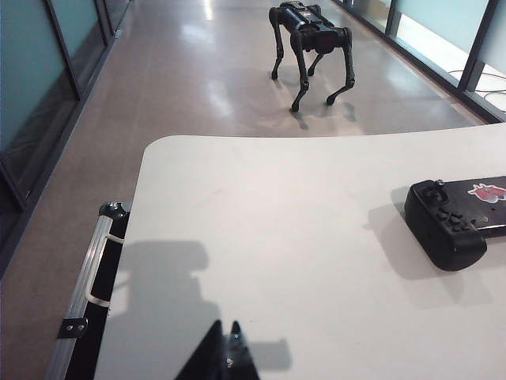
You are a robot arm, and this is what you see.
**How much lateral travel brings the tool tip in line with the remote control at <455, 218>?**
right 20.5 centimetres

**How much approach distance remains between the fingertips and the remote control at <455, 218>?**
24.4 centimetres

